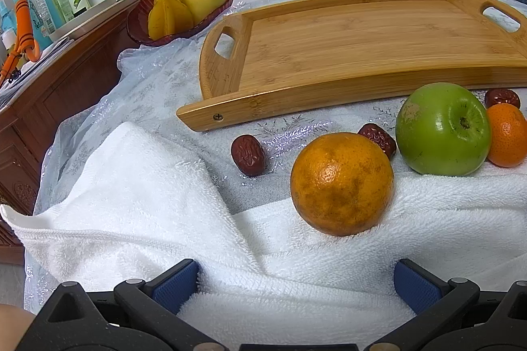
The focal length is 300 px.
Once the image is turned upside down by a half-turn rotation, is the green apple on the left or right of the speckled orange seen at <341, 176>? Left
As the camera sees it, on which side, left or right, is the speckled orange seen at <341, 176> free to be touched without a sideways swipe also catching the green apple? Left
